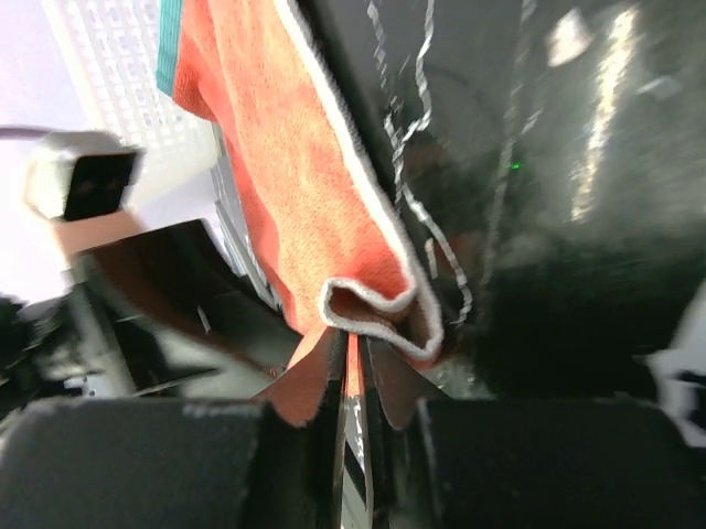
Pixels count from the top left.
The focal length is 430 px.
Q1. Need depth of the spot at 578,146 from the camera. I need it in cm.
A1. about 6.8 cm

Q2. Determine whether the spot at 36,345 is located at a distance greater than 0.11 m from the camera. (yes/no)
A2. yes

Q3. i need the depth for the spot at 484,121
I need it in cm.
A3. about 8.6 cm

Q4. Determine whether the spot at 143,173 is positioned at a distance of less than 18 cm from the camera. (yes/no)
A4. no

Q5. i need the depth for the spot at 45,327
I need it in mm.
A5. about 250 mm

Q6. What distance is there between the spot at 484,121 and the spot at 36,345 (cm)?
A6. about 28.1 cm

